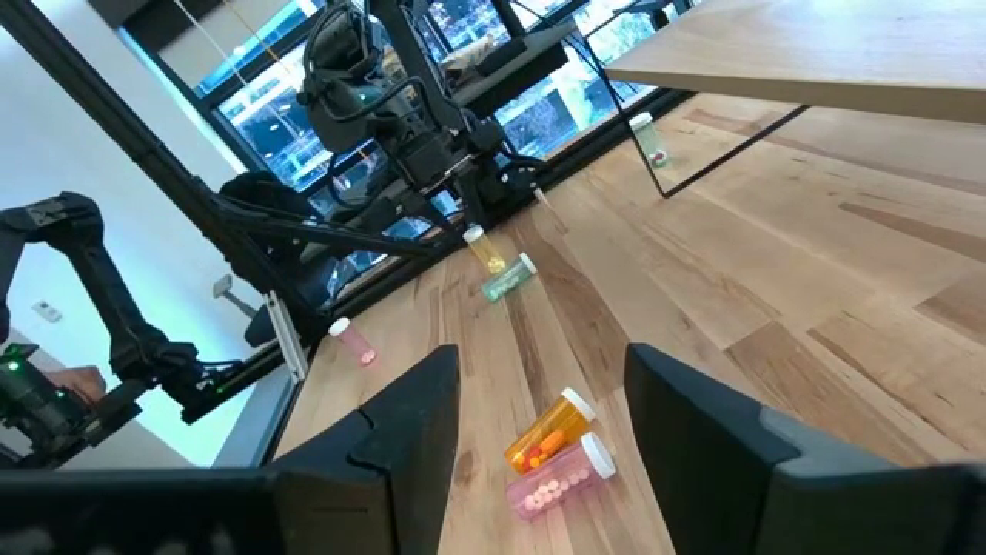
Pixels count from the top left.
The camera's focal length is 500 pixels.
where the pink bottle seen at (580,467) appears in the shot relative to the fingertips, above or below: below
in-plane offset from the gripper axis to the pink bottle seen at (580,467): right by 3.6 cm / down by 15.9 cm
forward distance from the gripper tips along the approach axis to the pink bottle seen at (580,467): 14.7 cm
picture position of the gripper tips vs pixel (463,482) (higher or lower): higher
